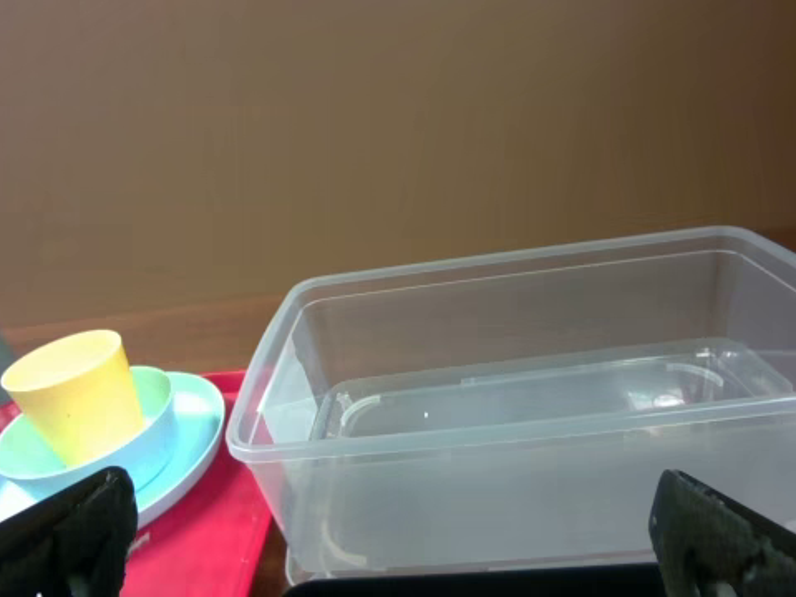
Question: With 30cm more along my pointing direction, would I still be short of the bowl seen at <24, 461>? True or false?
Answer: False.

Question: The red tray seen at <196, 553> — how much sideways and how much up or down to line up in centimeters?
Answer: 12cm to the left; 19cm down.

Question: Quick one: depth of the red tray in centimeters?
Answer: Roughly 31cm.

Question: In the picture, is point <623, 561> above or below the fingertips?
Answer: Below.

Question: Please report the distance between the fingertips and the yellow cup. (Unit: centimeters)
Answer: Roughly 31cm.

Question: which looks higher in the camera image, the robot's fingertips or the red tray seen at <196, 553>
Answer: The robot's fingertips.

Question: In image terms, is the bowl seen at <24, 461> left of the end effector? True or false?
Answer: True.

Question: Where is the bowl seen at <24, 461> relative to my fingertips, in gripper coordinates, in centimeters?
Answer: 24cm to the left; 17cm down; 20cm forward.

